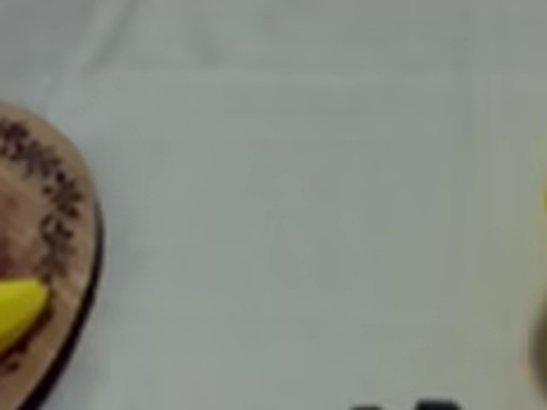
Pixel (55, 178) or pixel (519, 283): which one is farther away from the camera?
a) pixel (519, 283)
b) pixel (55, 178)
b
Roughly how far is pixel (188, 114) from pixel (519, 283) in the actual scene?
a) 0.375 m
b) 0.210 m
b
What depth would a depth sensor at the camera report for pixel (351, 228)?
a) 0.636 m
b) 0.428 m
b
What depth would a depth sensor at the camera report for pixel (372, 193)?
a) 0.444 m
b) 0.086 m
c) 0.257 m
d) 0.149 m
a
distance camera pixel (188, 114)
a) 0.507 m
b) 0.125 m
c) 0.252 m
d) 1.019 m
a
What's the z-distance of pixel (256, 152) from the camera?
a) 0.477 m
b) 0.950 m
a
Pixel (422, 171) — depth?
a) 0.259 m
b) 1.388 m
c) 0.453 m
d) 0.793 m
c
